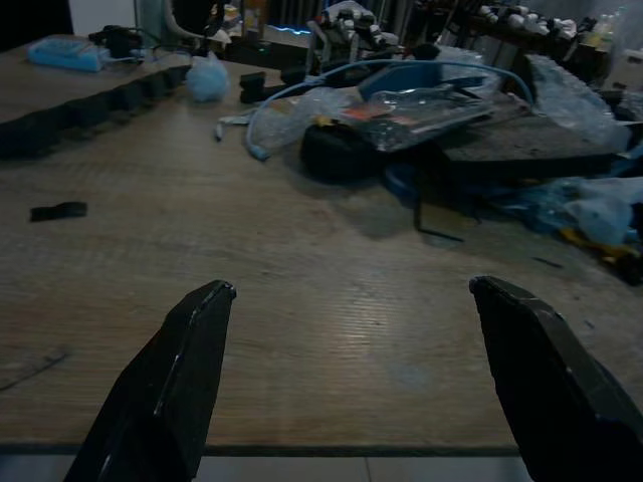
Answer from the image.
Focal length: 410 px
How far is it from the surface at (x=275, y=294) over to the surface at (x=551, y=276)? No need to be exact. The distance is about 222 mm.
Am I right that the surface at (x=551, y=276) is closer to the camera than the surface at (x=140, y=391), or not? Reply YES or NO. NO
200 mm: is the surface at (x=275, y=294) farther than that from the camera? Reply YES or NO. YES
distance camera the surface at (x=267, y=167)
No need to be exact. That's 390 mm.
